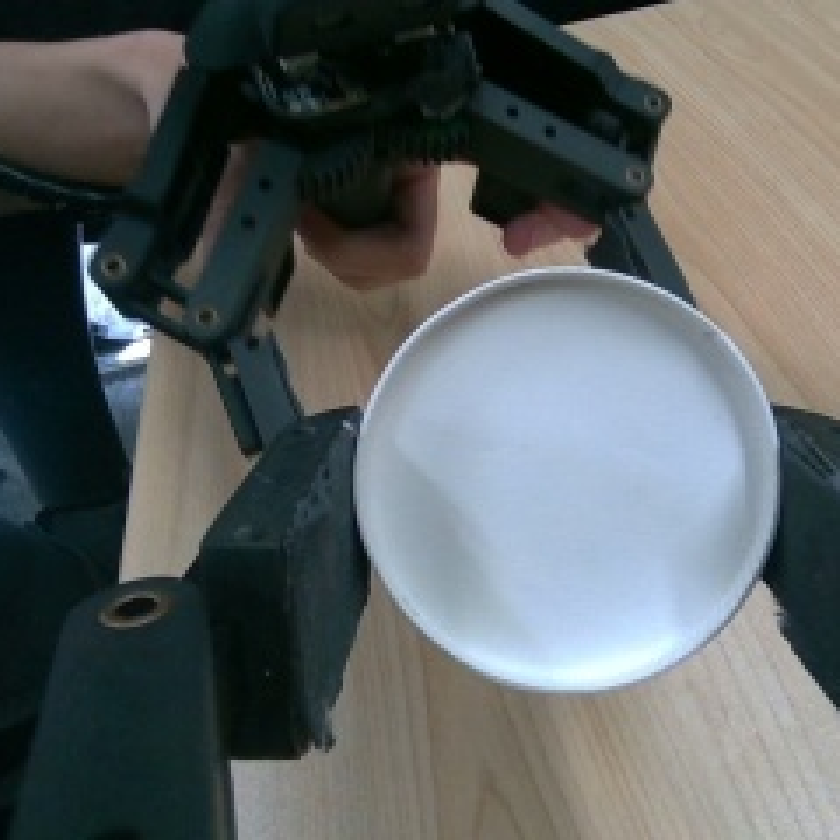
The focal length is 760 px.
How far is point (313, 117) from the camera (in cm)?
17.8
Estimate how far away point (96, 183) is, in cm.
26.0
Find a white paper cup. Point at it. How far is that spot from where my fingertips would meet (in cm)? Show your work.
Where the fingertips would meet: at (555, 463), depth ≈ 11.2 cm
White paper cup: at (565, 484), depth ≈ 9.4 cm
Forward = object depth - fingertip depth = 9.4 - 11.2 = -1.8 cm
Right of the fingertips ≈ 0.0 cm
Down from the fingertips ≈ 0.2 cm
Distance = √(forward² + right² + down²) = √((-1.8)² + 0.0² + 0.2²) = 1.8 cm
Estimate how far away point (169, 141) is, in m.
0.174
